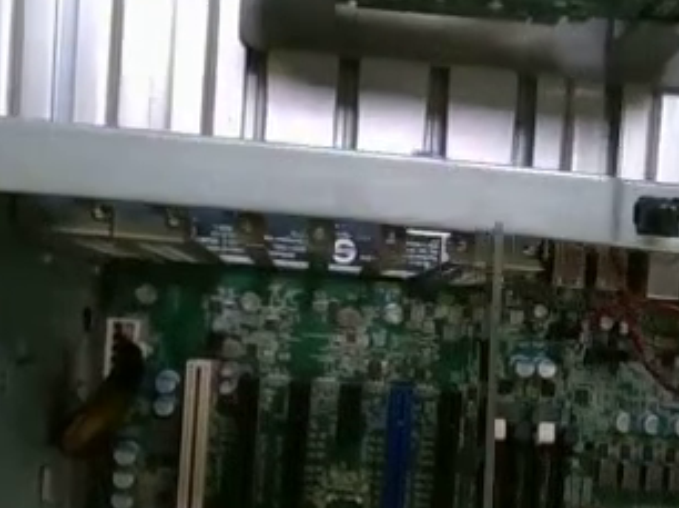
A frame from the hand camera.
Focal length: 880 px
Q1. Give the 3D distance separating the spot at pixel <100, 413> and the spot at pixel <586, 94>.
Options: 14.4 centimeters | 24.8 centimeters
A1. 24.8 centimeters

Q2. Compute the depth of the spot at pixel <207, 158> in camera coordinates.
Options: 14.4 centimeters | 31.0 centimeters | 9.8 centimeters | 21.1 centimeters
A2. 21.1 centimeters

Q3. Is the spot at pixel <444, 234> farther from the camera than the spot at pixel <329, 296>, or is it the other way around?
Options: the spot at pixel <329, 296> | the spot at pixel <444, 234>
A3. the spot at pixel <329, 296>

